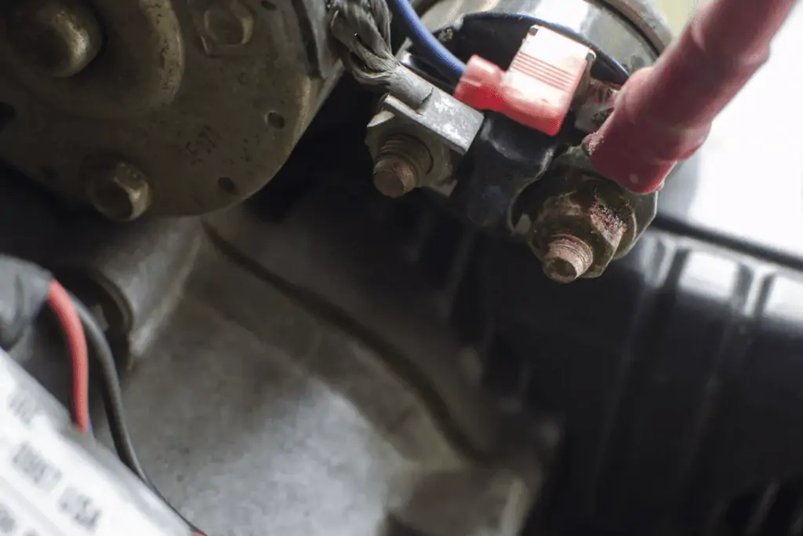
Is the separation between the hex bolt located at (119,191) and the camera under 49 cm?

Yep.

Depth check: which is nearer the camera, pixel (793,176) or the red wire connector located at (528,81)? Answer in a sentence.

Of the red wire connector located at (528,81) and pixel (793,176), the one nearer the lens is the red wire connector located at (528,81).

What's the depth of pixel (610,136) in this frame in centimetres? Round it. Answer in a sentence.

In camera coordinates, pixel (610,136) has a depth of 25 cm.

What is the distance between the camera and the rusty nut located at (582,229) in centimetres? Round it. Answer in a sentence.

The estimated depth of the rusty nut located at (582,229) from the camera is 26 cm.

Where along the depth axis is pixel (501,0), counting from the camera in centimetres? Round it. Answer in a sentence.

From where the picture was taken, pixel (501,0) is about 28 cm away.

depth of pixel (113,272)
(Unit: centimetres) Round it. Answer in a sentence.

In camera coordinates, pixel (113,272) has a depth of 29 cm.

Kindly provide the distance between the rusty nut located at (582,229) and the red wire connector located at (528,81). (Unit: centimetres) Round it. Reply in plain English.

Straight-line distance, the rusty nut located at (582,229) to the red wire connector located at (528,81): 3 cm.

